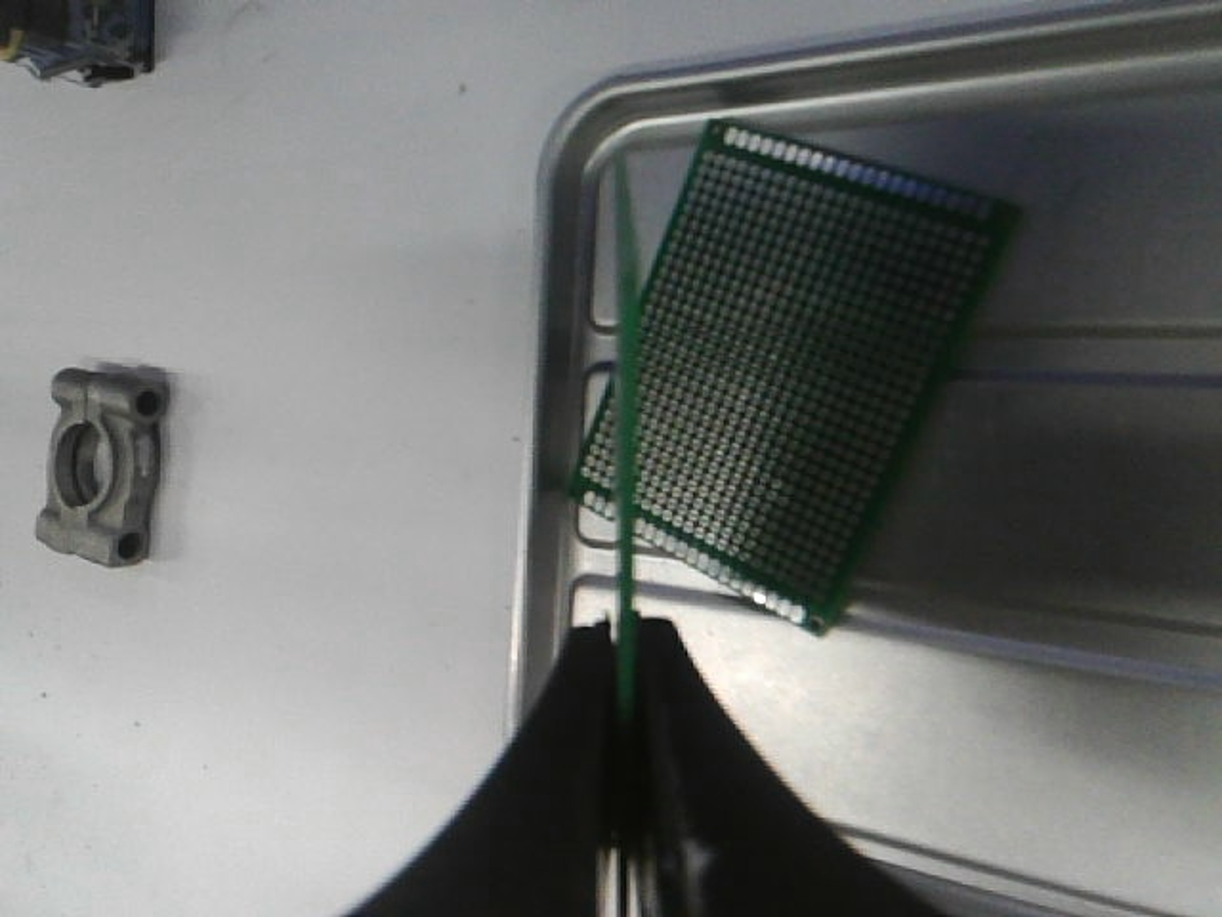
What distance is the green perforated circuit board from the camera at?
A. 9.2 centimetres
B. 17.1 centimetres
B. 17.1 centimetres
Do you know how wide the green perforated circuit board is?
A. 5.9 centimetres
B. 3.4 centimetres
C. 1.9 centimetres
A. 5.9 centimetres
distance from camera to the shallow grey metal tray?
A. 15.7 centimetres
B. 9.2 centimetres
A. 15.7 centimetres
